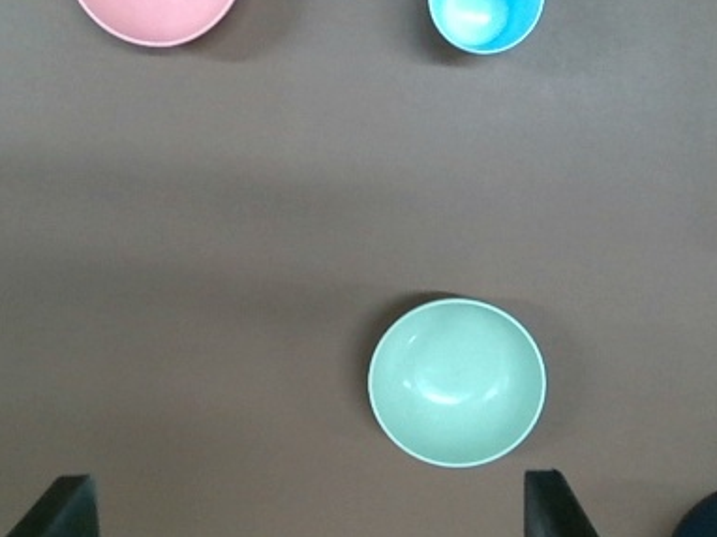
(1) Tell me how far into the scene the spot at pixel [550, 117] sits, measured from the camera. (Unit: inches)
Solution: 22.0
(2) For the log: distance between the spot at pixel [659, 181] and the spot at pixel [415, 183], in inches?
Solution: 7.5
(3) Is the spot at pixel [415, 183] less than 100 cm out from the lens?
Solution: yes
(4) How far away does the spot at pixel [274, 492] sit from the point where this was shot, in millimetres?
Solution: 648
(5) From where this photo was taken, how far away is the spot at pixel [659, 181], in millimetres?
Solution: 564
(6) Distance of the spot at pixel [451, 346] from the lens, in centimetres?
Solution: 60.1
